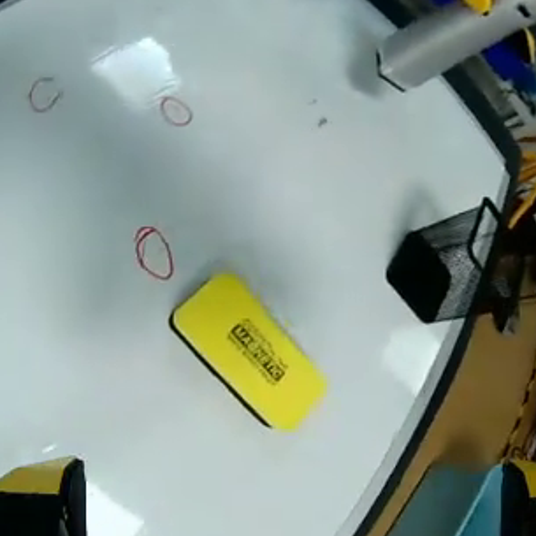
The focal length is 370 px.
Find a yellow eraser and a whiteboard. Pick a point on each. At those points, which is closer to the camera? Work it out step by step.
Yellow eraser: pixel (224, 324), depth ≈ 22.5 cm
Whiteboard: pixel (166, 118), depth ≈ 25.3 cm
Compare the depths: 22.5 < 25.3
Answer: yellow eraser
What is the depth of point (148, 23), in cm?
25.3
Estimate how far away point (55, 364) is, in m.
0.193
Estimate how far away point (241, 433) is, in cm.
24.6
